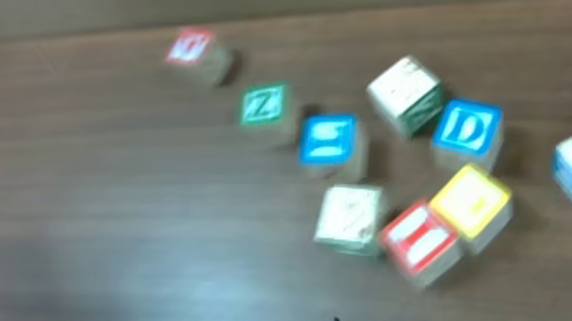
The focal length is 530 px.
What is the Euclidean distance between the surface at (325, 310) and the surface at (230, 199) in mm? Roughly is fine. Tell me briefly.
Answer: About 102 mm, straight-line.
the depth at the surface at (325, 310) in mm? Roughly is fine. Tell me briefly.
Answer: 298 mm from the camera.
what depth is the surface at (479, 123) at
Report lengths in mm. Roughly is fine. Tell me briefly.
Answer: Somewhere near 277 mm.
Give me the range from the camera to the surface at (318, 266). Report lengths in mm. Roughly is fine. Answer in a sentence.
Answer: It's about 312 mm away.
Find the distance between the surface at (545, 240) and the camera. Report lengths in mm. Roughly is fine. Tell me briefly.
Answer: Estimated at 266 mm.
how far the surface at (545, 240) from the surface at (479, 123)
Report lengths in mm. Roughly is fine. Tell me briefly.
Answer: Around 71 mm, point to point.
